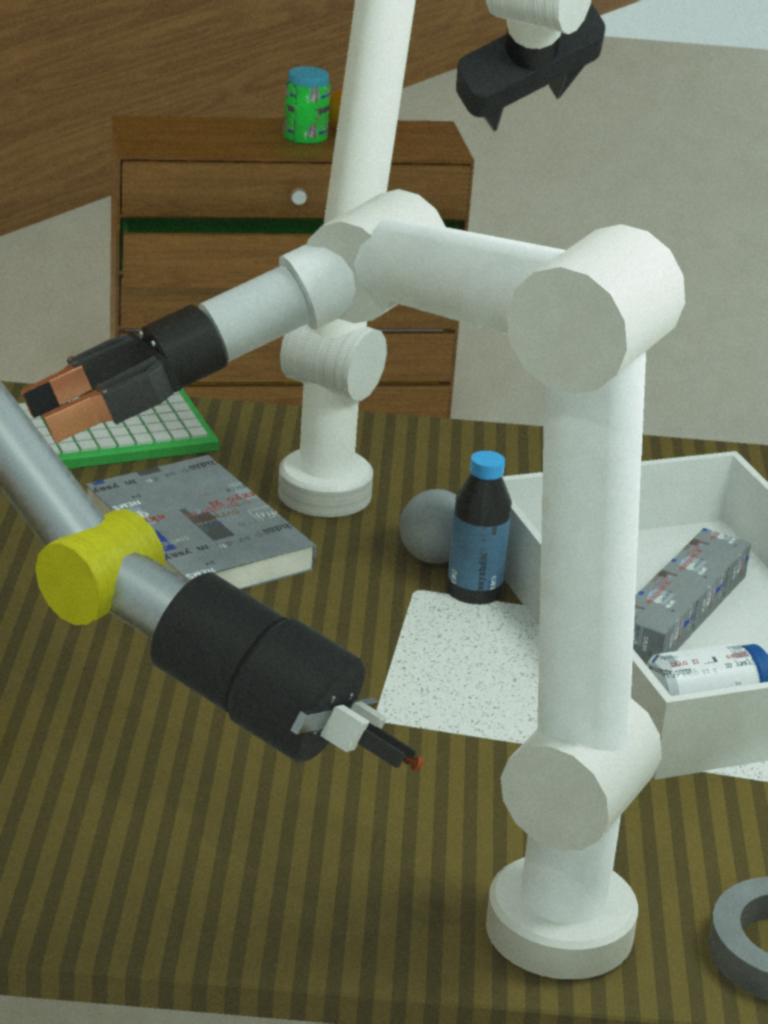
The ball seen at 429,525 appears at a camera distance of 2.00 metres.
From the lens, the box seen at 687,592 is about 1.95 metres away.
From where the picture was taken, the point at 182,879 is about 1.61 metres away.
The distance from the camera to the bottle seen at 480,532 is 1.94 metres.
